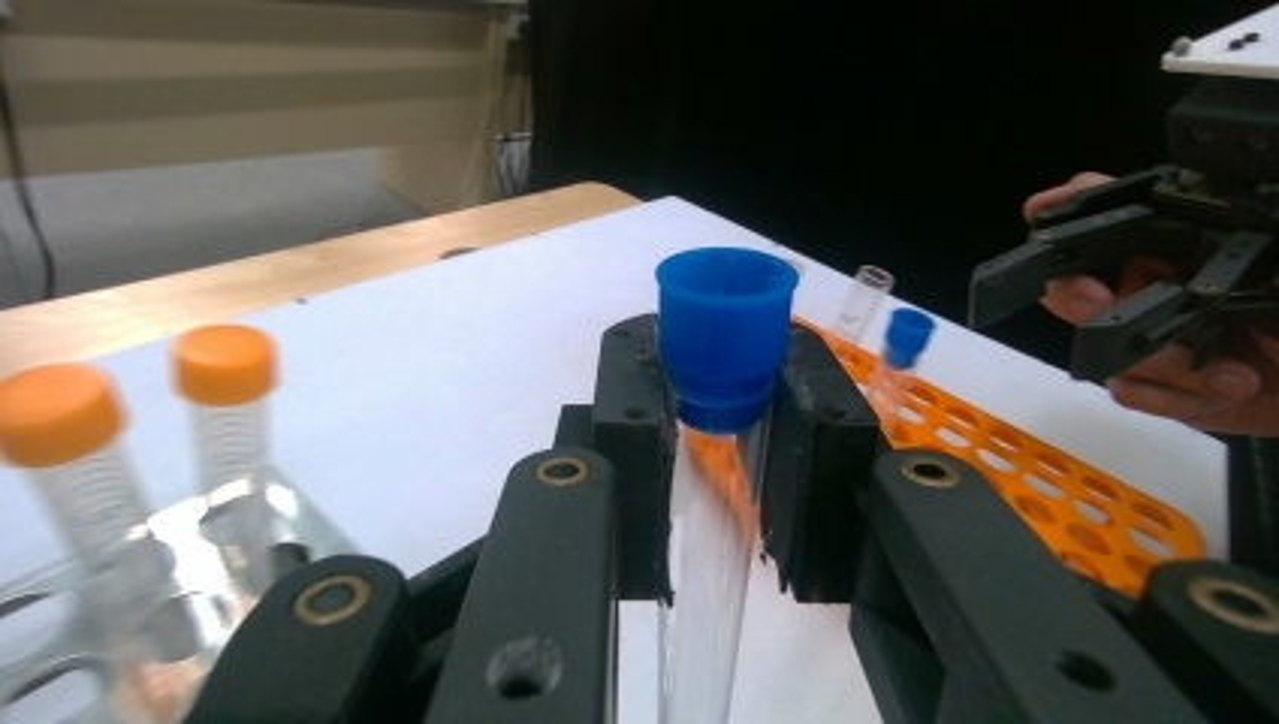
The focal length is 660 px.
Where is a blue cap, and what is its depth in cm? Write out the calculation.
Pixel: (707, 354)
Edge pixels: (659, 339), (788, 339)
Apparent size = 788 - 659 = 129 px
Real size ≈ 1.7 cm
Depth = focal length × real size / apparent size = 660 × 1.7 / 129 = 8.7 cm
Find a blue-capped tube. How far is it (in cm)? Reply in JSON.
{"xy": [749, 327], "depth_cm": 8.4}
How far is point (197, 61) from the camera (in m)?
1.31
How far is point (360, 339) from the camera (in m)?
0.38
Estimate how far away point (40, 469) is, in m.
0.13
